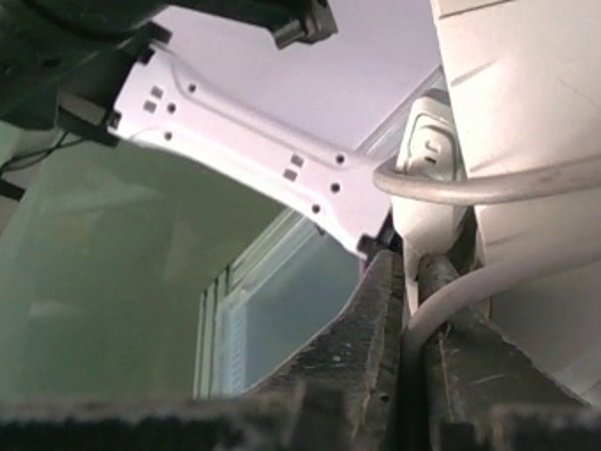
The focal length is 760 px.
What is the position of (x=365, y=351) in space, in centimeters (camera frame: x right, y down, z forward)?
(0.8, 1.5, 9.4)

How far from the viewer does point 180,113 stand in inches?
19.63

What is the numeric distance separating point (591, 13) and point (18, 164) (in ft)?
2.530

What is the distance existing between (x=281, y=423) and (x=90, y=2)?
0.589 ft

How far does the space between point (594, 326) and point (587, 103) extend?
0.114 feet

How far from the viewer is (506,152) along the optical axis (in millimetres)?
112

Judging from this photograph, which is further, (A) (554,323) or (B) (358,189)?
(B) (358,189)

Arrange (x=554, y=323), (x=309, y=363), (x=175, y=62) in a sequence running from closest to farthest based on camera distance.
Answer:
(x=309, y=363) → (x=554, y=323) → (x=175, y=62)

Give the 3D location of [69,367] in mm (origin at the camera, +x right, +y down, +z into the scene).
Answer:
(-428, 266, 1540)

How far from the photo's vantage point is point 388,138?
0.811m

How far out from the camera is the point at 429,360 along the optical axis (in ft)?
0.300

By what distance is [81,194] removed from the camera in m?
1.260

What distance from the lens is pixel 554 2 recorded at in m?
0.107

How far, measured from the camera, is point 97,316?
145.4cm

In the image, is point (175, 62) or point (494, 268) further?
point (175, 62)

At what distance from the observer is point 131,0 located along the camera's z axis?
7.68 inches

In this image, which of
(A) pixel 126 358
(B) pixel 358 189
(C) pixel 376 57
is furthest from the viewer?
(A) pixel 126 358

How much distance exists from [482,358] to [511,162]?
0.118ft

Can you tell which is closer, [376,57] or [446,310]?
[446,310]

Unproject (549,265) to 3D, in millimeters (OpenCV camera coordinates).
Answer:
(37, 6, 108)

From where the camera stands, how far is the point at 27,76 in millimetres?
221

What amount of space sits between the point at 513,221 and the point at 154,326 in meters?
1.404
